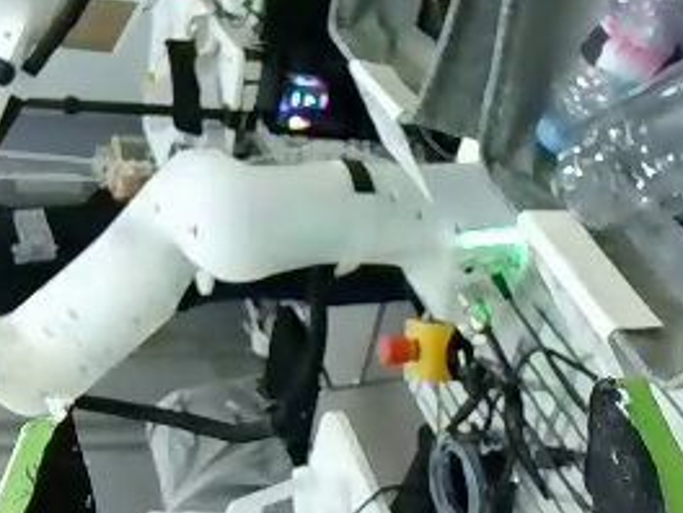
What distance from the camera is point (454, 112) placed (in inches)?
26.71

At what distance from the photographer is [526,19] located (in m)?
0.617

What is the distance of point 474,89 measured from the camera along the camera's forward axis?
0.668 meters

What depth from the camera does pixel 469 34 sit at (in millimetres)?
649

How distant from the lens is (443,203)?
92.4 centimetres

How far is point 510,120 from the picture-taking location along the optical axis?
0.652 metres
